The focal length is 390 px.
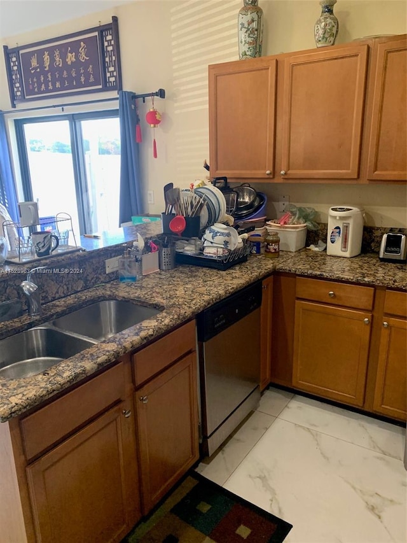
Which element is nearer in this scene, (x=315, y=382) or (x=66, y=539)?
(x=66, y=539)

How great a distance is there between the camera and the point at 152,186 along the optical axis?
359 cm

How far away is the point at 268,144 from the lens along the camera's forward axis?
8.25 ft

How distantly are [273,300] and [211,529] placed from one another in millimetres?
1281

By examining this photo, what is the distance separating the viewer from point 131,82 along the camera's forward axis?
3451 mm

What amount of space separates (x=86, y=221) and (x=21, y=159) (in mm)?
1164

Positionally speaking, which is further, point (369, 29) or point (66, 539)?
point (369, 29)

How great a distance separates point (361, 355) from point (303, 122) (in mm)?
1416

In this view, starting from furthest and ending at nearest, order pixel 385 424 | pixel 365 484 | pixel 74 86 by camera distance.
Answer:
pixel 74 86
pixel 385 424
pixel 365 484

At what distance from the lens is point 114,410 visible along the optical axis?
4.60ft

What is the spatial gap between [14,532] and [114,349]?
617mm

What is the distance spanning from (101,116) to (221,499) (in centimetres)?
346

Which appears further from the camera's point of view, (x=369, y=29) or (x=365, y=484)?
(x=369, y=29)

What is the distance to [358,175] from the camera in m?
2.28

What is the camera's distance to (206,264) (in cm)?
230

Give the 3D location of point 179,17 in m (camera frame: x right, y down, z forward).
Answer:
(-0.18, -1.96, 3.03)

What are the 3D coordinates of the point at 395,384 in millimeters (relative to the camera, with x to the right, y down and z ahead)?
(1052, 618, 2146)

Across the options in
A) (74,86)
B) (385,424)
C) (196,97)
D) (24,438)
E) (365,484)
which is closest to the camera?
(24,438)

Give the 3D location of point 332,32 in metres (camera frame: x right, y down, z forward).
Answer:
(0.75, -1.38, 2.27)

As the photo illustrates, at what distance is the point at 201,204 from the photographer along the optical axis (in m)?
2.34

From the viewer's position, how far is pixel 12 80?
13.6 ft

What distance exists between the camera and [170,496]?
1821 mm

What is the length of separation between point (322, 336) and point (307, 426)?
534 mm
